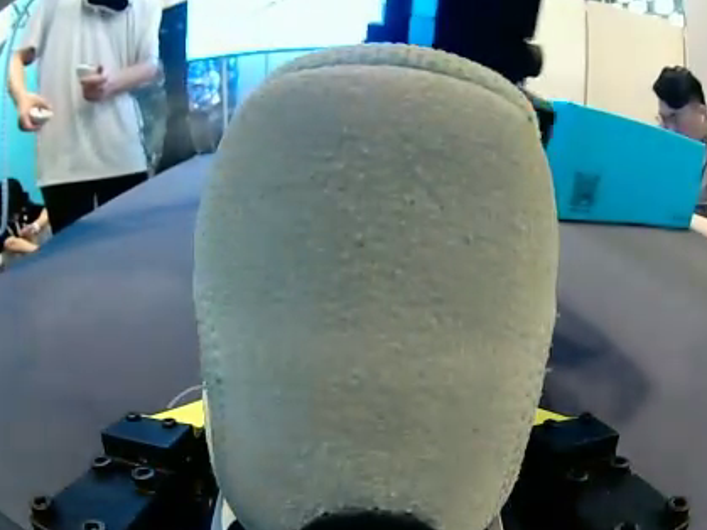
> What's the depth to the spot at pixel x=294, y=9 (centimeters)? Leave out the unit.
146.3
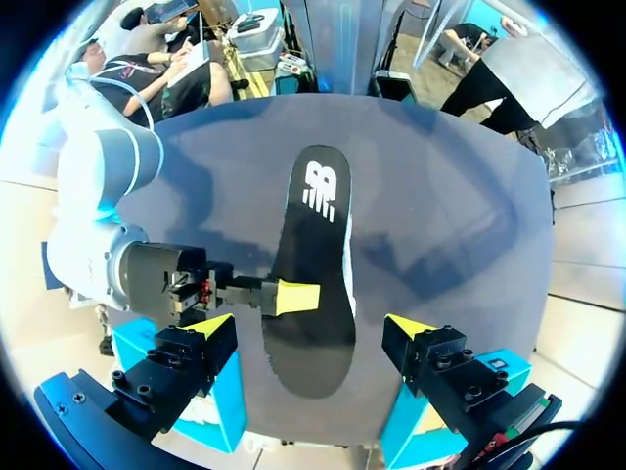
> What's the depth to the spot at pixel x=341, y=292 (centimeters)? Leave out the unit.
17.8
